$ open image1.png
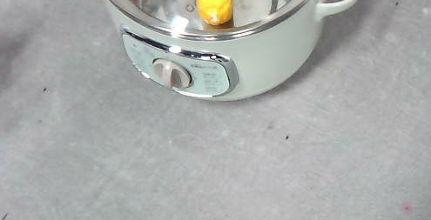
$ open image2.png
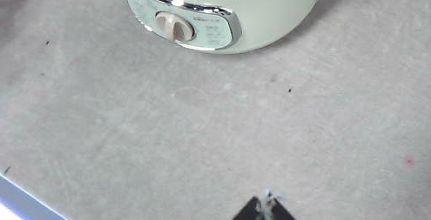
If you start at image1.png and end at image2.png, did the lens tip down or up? down
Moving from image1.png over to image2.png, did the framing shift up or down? down
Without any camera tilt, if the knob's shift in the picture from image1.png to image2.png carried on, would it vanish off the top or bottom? top
